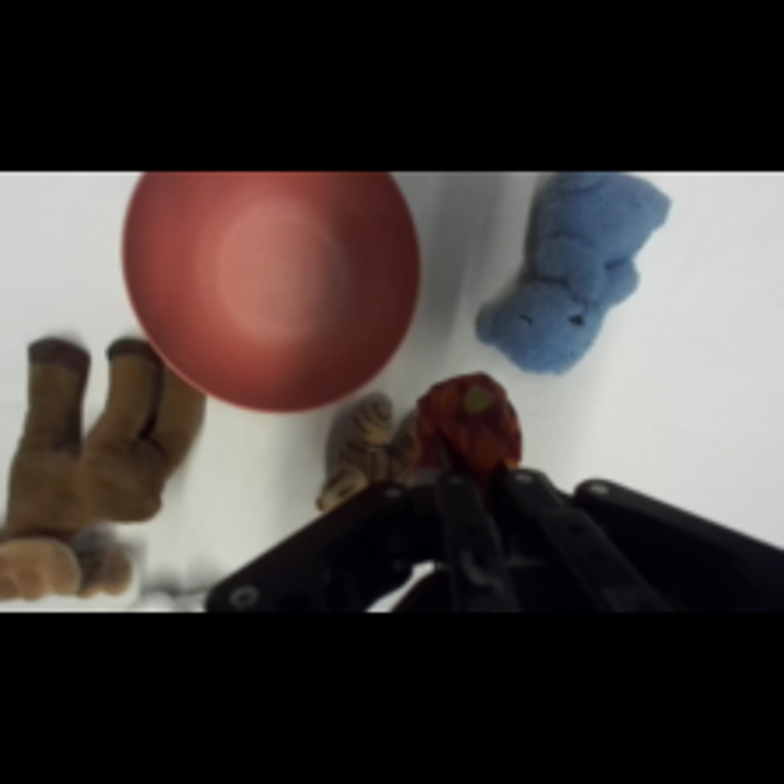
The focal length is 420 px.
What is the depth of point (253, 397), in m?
0.286
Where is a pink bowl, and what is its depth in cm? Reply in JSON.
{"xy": [260, 288], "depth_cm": 31.3}
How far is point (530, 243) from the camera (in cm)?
32.7
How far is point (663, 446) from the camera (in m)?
0.376
